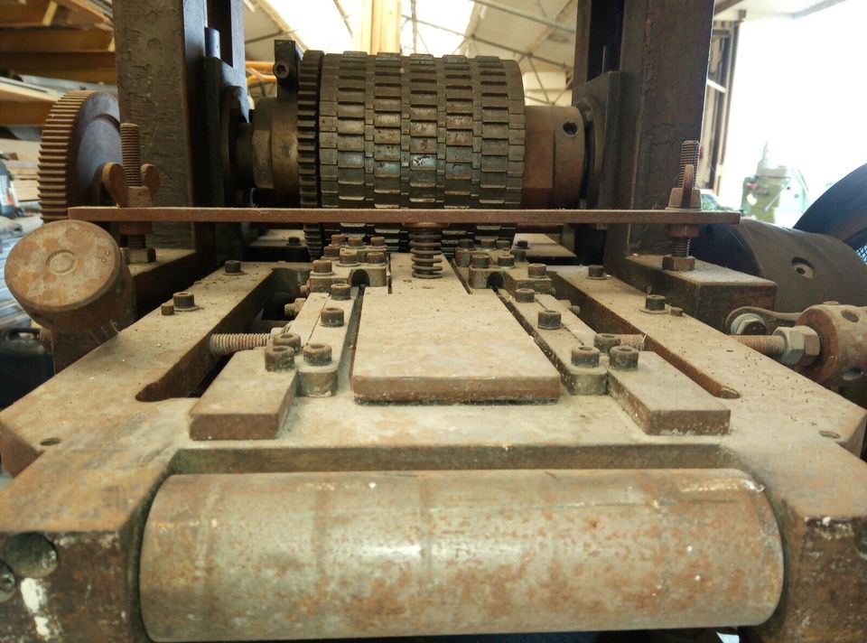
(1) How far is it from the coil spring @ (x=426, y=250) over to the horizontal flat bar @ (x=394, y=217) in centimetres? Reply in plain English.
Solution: roughly 4.9 centimetres
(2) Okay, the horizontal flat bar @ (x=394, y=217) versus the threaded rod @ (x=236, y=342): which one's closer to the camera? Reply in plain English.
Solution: The threaded rod, I think.
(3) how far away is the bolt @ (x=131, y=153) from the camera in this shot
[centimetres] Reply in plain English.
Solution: Somewhere near 74.5 centimetres.
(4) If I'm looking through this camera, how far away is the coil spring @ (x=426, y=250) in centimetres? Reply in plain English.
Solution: Approximately 77.5 centimetres.
